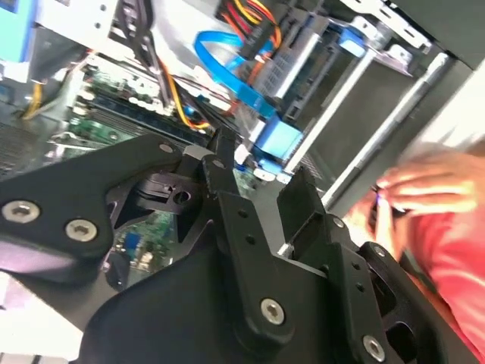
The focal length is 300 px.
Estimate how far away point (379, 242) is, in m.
0.46
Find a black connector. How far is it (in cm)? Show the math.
Position in the image: (261, 32)
Edges: (244, 58), (269, 20)
Span in the image = sqrt((269 - 244)^2 + (58 - 20)^2) = 45 px
Physical span ≈ 2.4 cm
Distance = focal length * physical span / span in the image = 300 * 2.4 / 45 = 16.0 cm
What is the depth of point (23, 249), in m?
0.06
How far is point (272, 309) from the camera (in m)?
0.06
